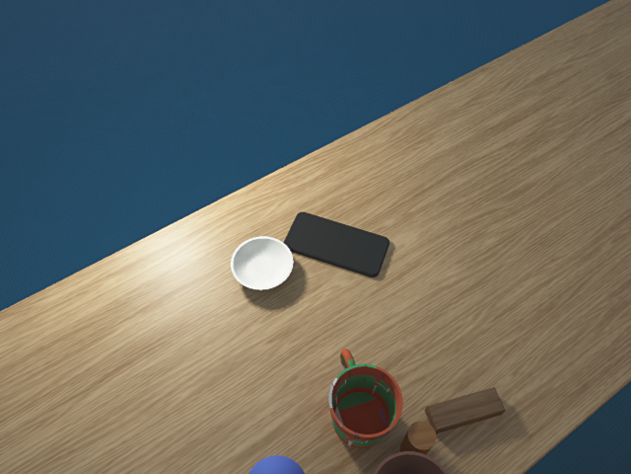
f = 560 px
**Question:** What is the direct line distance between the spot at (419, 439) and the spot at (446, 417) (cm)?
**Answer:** 7 centimetres.

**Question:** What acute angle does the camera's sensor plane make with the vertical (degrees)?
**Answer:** 56 deg.

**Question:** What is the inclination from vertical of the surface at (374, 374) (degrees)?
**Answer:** 5 deg.

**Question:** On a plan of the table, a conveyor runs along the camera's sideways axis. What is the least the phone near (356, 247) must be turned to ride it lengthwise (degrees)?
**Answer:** 20 deg.

